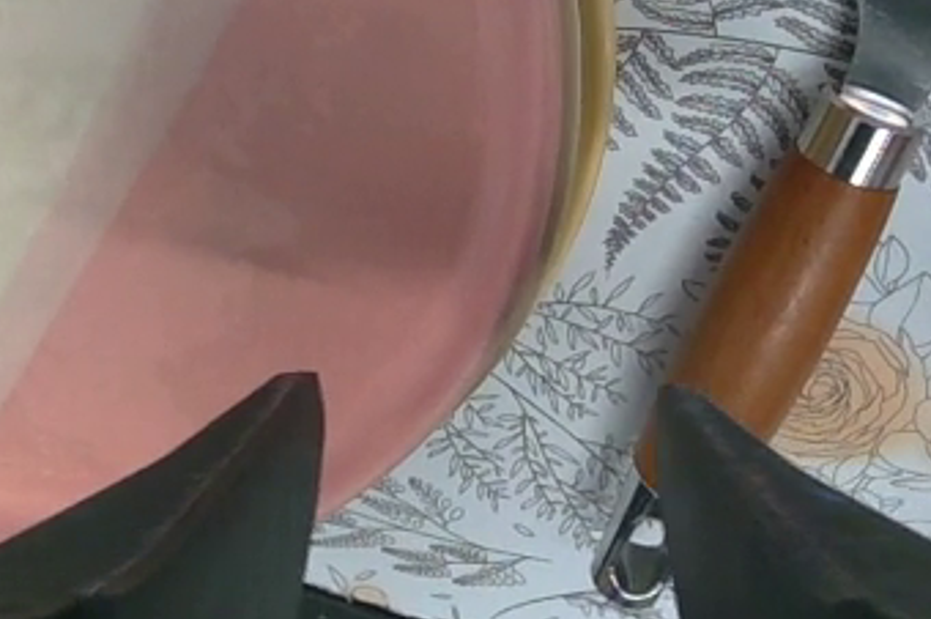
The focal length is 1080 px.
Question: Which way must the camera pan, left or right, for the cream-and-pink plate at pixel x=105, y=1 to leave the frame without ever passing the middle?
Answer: right

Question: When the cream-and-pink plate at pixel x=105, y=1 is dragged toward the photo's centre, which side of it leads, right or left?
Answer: right

